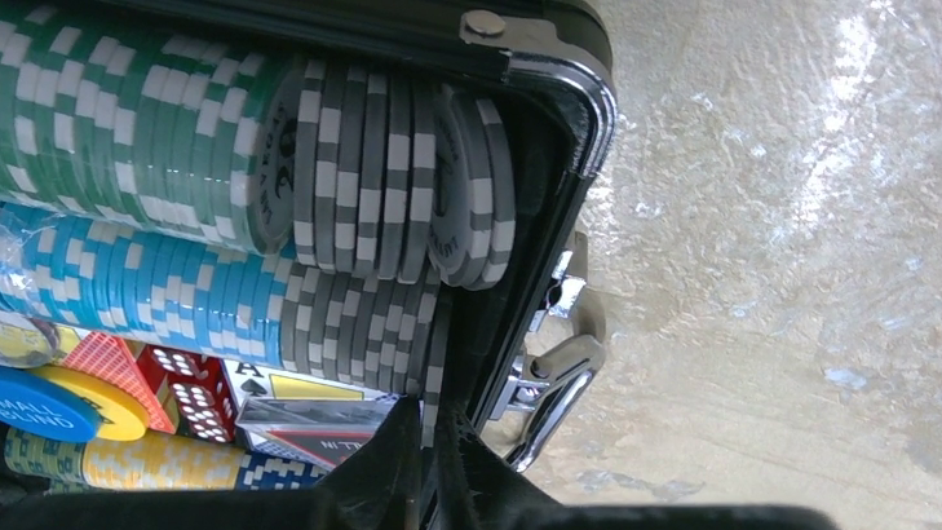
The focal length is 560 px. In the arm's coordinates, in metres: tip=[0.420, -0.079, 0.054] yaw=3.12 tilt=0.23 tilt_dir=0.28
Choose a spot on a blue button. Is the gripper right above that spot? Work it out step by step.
Blue button: pixel (9, 393)
Where the gripper would land: (429, 415)
Error right in the picture: about -0.157 m
Error up in the picture: about -0.043 m, ignoring height (the point only appears above the landing spot because of the viewpoint)
Picture right, in the arm's axes = (cos(yaw), sin(yaw)) = (cos(3.12), sin(3.12)) = (-1.000, 0.022)
Picture up, in the arm's axes = (-sin(yaw), cos(yaw)) = (-0.022, -1.000)
Move = error right * picture right + error up * picture up = -0.157 * (-1.000, 0.022) + (-0.043) * (-0.022, -1.000) = (0.158, 0.040) m
New position = tip + move = (0.420, -0.079) + (0.158, 0.040) = (0.578, -0.039) m
Length of the move = sqrt(0.158^2 + 0.040^2) = 0.163 m
Lined up (within 0.02 m)? 0.163 >= 0.02, so no
